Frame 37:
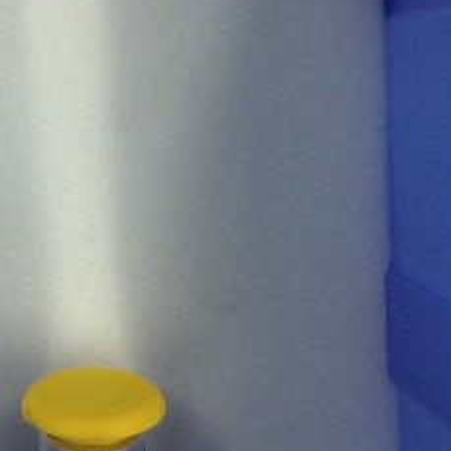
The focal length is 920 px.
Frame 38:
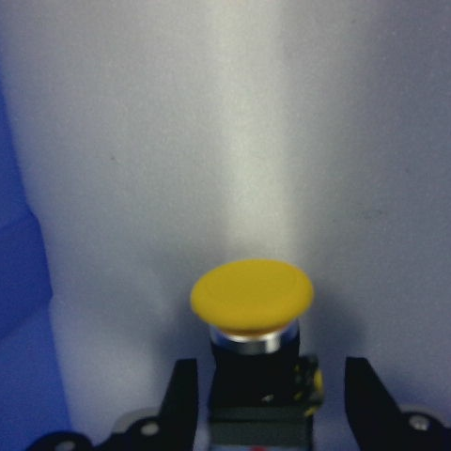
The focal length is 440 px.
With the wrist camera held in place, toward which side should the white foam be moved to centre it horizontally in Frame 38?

left

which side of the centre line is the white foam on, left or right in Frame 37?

left

